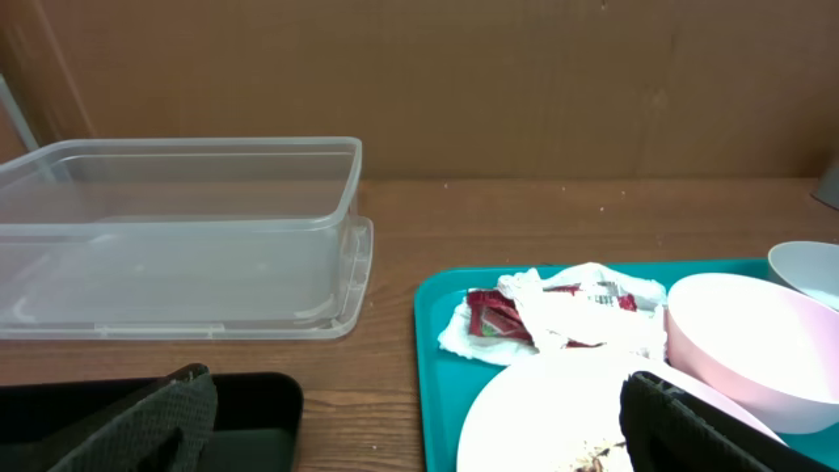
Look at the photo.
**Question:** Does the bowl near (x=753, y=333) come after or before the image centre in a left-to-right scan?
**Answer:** After.

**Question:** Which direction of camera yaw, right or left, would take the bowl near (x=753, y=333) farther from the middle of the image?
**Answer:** Left.

